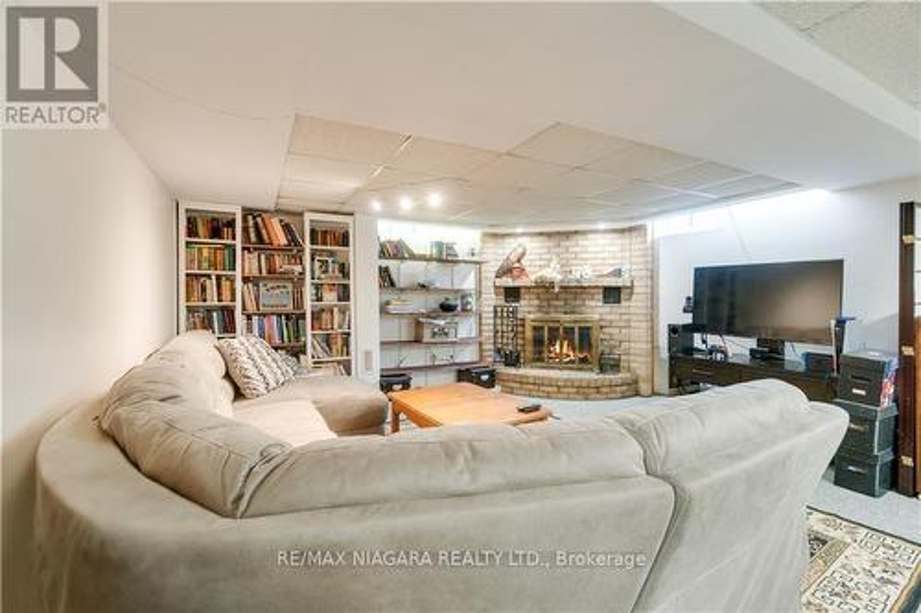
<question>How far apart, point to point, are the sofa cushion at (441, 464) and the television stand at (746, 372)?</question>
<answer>3.21 meters.</answer>
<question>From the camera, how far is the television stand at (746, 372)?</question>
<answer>3.67 meters.</answer>
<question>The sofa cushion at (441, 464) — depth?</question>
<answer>1.35 meters.</answer>
